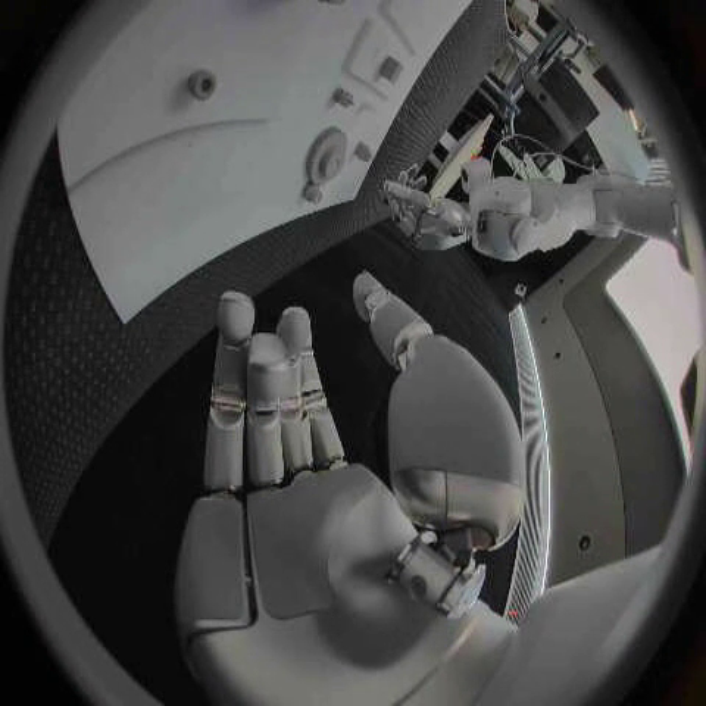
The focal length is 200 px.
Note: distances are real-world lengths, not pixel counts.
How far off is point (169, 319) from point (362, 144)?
30.7 cm

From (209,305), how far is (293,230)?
0.492ft

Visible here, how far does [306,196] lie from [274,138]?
0.288 feet

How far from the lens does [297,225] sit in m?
0.28

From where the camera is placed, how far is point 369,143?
0.24 m

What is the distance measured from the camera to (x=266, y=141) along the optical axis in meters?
0.12

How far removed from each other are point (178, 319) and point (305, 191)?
191 mm

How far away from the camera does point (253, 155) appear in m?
0.12

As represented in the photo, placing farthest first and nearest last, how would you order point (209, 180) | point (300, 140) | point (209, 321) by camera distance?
point (209, 321) → point (300, 140) → point (209, 180)

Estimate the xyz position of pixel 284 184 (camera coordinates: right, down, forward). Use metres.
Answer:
(-0.067, -0.144, 0.179)

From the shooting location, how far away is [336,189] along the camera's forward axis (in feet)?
0.88

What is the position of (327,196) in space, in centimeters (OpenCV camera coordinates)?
(-3.0, -18.7, 26.3)

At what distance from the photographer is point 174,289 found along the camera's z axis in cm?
14.7

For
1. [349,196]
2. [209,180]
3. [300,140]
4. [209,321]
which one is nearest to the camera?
[209,180]

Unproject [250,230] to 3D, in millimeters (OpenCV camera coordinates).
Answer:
(-104, -106, 185)

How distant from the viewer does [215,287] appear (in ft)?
0.68

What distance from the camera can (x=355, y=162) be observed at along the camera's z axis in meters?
0.25

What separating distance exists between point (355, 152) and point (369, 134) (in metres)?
0.03

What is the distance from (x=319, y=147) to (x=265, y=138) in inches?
2.58

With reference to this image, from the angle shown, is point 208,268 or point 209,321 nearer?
point 208,268

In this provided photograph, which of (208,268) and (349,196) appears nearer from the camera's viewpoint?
(208,268)

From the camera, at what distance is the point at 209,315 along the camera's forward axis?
0.737ft
